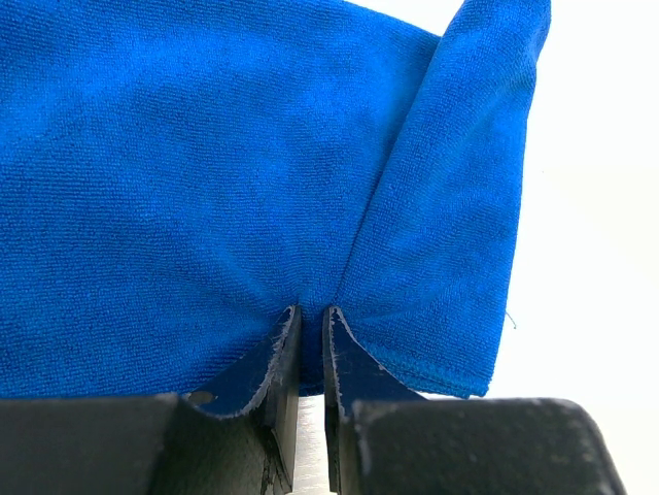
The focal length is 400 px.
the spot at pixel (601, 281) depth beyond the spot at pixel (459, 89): 0.07 m.
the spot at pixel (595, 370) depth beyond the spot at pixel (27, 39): 0.09 m.
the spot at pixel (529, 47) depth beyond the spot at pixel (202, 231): 0.03 m.
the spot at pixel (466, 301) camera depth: 0.15 m.
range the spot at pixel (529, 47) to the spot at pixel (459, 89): 0.04 m.
